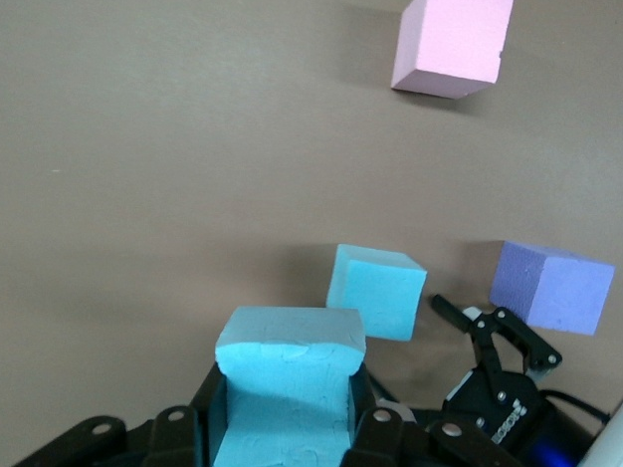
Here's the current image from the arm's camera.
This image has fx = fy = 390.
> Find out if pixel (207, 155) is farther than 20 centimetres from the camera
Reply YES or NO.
YES.
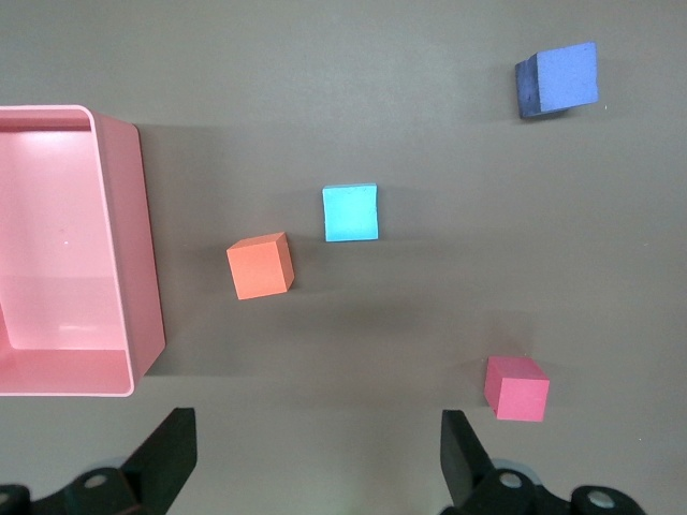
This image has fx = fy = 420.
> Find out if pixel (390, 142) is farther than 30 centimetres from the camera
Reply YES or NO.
YES.
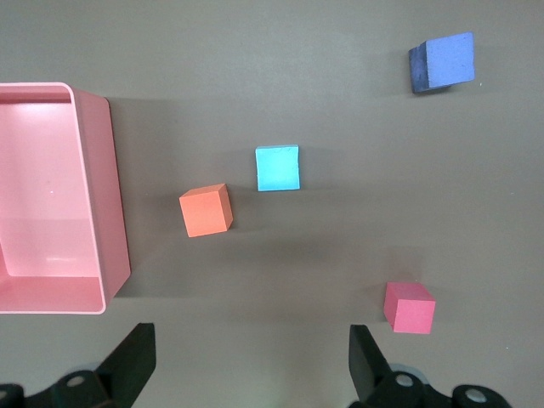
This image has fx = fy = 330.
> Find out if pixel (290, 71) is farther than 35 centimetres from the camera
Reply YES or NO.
YES.
